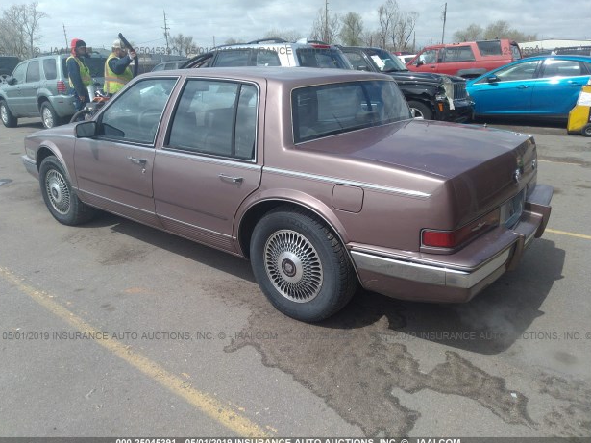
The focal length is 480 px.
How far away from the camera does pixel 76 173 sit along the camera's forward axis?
4819 millimetres

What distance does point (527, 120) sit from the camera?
12.1m

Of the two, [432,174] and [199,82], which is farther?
[199,82]

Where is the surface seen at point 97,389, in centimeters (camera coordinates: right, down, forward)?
(-112, 95, 274)

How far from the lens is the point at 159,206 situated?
3.99 meters

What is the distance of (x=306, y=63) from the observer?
811 centimetres

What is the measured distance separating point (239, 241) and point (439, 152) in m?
1.52

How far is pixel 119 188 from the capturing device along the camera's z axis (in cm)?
433

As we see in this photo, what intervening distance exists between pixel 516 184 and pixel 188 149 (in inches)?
93.2

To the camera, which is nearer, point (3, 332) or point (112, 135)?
point (3, 332)

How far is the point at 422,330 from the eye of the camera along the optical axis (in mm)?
3231

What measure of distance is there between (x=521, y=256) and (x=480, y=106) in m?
9.42

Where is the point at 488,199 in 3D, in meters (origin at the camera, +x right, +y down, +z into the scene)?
(1.15, -0.13, 2.89)

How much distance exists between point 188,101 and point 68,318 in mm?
1859

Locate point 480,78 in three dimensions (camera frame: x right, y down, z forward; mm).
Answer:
(4444, -3431, 11576)

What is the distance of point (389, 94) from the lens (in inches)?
165

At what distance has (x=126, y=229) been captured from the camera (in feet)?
17.4

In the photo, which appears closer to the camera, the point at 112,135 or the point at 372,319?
the point at 372,319

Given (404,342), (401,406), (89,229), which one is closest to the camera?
(401,406)

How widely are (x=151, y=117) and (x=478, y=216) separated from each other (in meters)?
2.74

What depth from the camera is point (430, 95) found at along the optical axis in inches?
363

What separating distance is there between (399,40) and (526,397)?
52784 millimetres

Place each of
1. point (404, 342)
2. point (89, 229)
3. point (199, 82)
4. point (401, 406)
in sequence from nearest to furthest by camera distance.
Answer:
point (401, 406) → point (404, 342) → point (199, 82) → point (89, 229)
